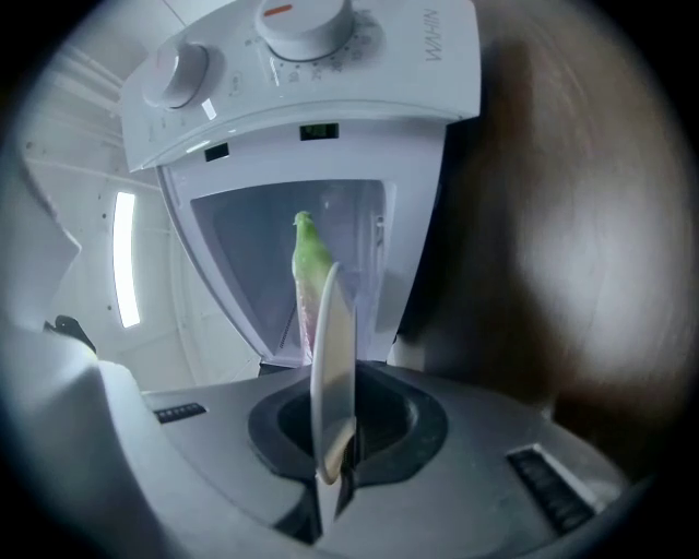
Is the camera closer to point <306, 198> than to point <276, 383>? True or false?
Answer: False
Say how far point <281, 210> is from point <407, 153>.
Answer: ~28.3 centimetres
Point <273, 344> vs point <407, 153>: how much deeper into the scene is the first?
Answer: ~18.1 centimetres
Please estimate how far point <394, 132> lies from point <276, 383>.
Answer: ~15.2 centimetres
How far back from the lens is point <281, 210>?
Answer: ~30.3 centimetres
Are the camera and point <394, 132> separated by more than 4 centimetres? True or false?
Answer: True
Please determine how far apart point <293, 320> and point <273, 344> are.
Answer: ~7.7 centimetres
